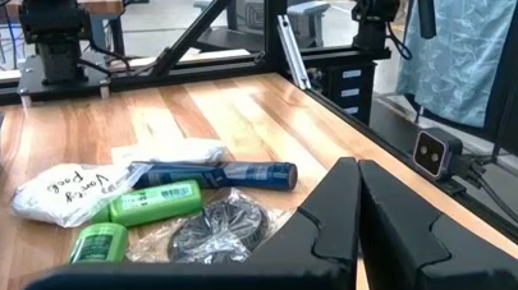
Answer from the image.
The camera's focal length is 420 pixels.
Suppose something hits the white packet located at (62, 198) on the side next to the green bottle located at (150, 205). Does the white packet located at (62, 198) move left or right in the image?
left
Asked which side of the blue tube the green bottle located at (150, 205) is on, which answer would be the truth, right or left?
left
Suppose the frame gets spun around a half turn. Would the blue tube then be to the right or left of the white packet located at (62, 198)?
left
